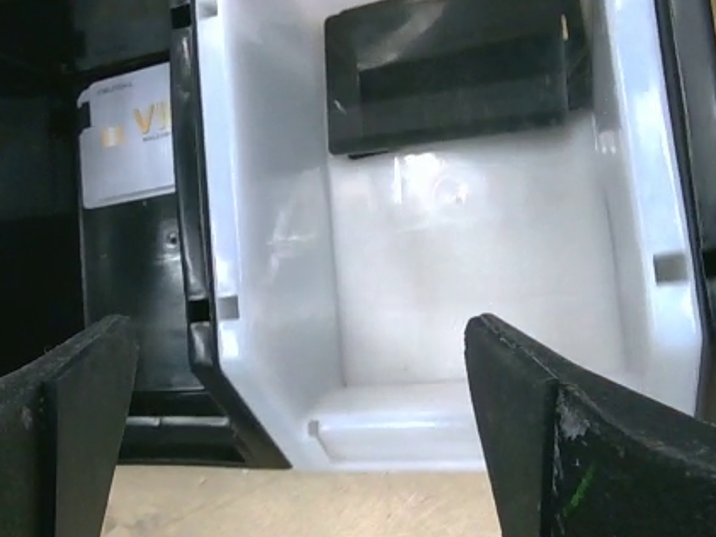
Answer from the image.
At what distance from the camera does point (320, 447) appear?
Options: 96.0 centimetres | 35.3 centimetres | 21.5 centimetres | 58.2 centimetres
21.5 centimetres
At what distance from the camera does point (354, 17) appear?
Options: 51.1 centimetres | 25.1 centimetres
25.1 centimetres
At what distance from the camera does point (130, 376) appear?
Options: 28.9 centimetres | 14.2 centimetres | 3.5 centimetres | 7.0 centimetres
14.2 centimetres
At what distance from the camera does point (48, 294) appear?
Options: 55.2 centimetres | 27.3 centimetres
27.3 centimetres
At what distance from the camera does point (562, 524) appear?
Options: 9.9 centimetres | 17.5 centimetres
9.9 centimetres
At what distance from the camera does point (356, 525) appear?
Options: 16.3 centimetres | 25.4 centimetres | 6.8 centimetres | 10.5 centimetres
25.4 centimetres
